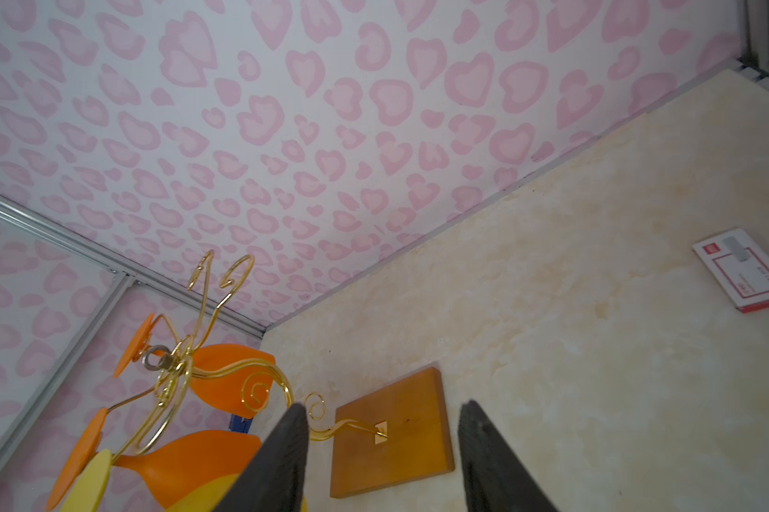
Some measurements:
The Euclidean distance from the gripper fingertips to the red-and-white card at 748,271 is 0.39 m.
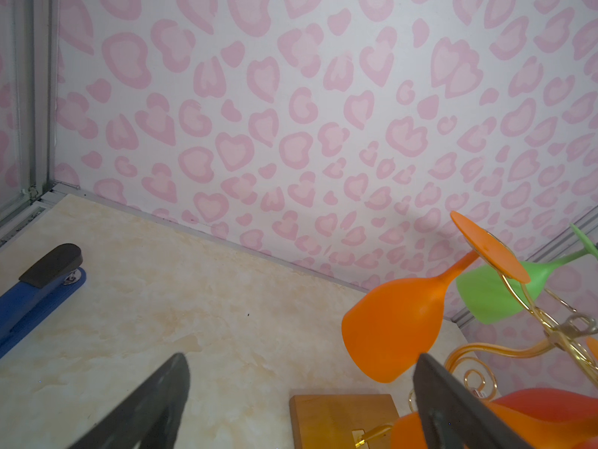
The Euclidean distance from the gripper fingertips to the blue stapler at 15,314 is 0.36 m.
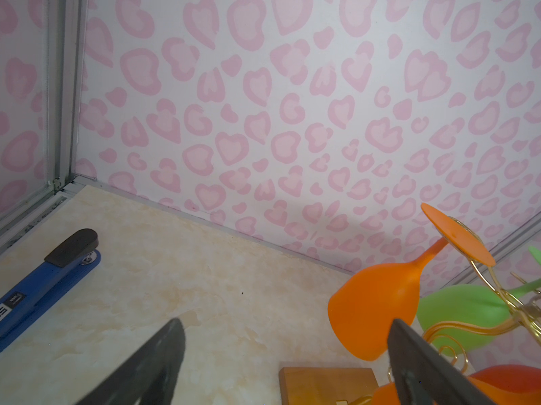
The Euclidean distance from the gripper fingertips to the blue stapler at 34,290 is 0.36 m.
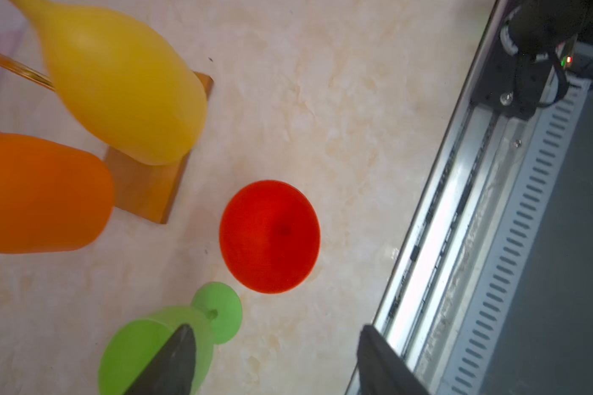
The Euclidean distance from the gripper fingertips to the metal rail at 450,233 is 0.35 m.
